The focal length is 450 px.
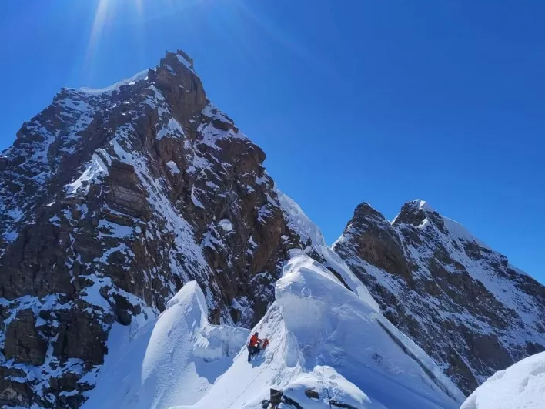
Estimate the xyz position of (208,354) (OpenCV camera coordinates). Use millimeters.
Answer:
(-3557, 8365, 24684)

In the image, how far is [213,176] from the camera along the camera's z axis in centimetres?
5969

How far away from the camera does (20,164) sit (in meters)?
60.9

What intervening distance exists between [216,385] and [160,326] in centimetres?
1113

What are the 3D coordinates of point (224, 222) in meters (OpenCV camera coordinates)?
(-6.16, 2.35, 56.52)

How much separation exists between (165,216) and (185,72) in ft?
103

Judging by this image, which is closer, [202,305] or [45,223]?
[202,305]

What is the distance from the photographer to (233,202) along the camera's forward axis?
59.1 metres

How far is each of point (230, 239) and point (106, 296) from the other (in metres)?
22.6

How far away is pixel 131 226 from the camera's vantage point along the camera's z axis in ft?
132

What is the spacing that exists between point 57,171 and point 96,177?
18972 millimetres

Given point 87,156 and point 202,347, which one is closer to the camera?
point 202,347

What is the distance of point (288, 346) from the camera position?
16081 mm

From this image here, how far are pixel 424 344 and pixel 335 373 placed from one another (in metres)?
60.8

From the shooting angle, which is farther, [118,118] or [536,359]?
[118,118]

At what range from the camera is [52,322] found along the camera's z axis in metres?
32.8

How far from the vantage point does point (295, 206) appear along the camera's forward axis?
74.6 m

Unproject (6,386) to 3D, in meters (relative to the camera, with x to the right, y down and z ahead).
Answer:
(-18.53, 12.66, 29.96)

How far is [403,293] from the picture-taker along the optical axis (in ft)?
258

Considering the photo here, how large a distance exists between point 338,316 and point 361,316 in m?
0.86

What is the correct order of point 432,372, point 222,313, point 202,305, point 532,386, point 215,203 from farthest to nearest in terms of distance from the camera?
point 215,203 → point 222,313 → point 202,305 → point 432,372 → point 532,386

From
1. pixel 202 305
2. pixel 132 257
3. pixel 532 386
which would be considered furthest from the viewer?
pixel 132 257

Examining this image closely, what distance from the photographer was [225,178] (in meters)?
60.8
